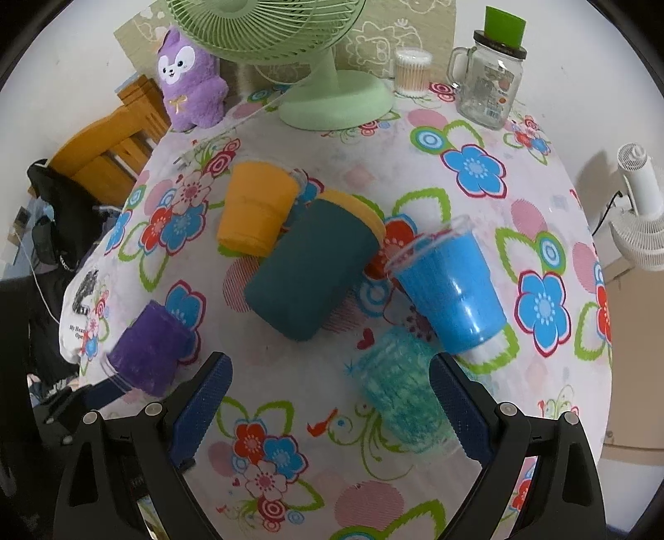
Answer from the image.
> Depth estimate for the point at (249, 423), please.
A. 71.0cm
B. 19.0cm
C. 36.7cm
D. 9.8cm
B
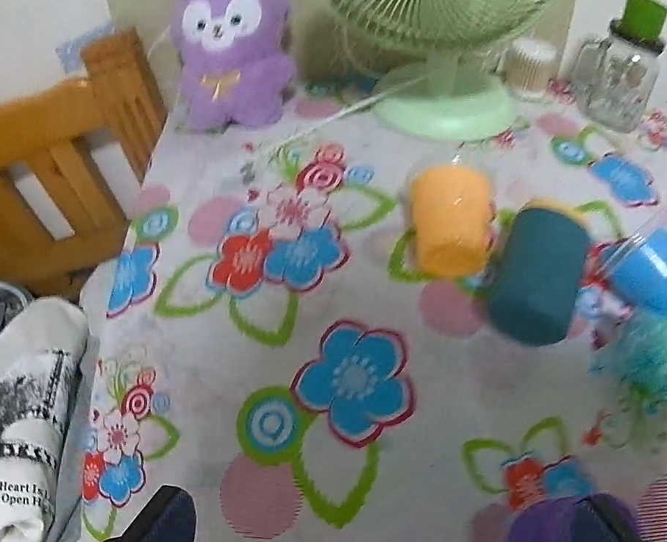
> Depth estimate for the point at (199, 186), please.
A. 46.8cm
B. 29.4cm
A
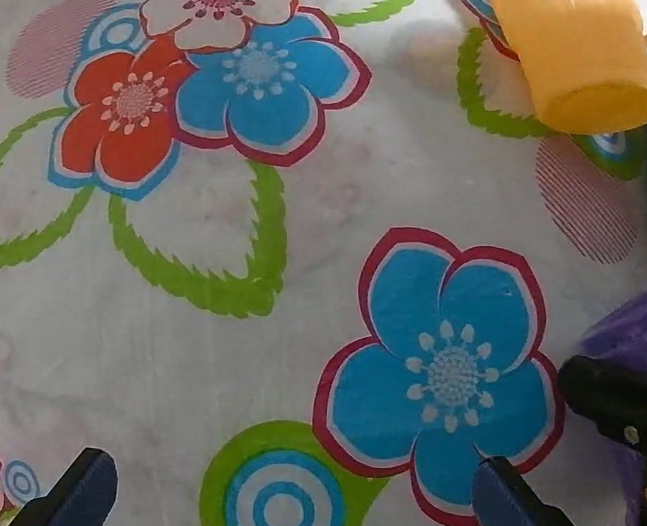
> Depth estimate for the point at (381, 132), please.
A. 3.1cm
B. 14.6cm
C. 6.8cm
B
